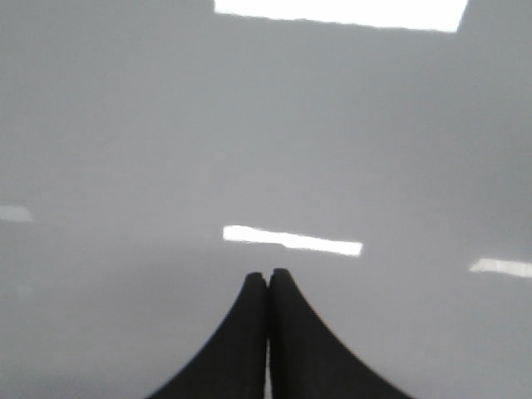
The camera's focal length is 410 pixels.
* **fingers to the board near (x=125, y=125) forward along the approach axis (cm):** 11
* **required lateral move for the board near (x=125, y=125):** left
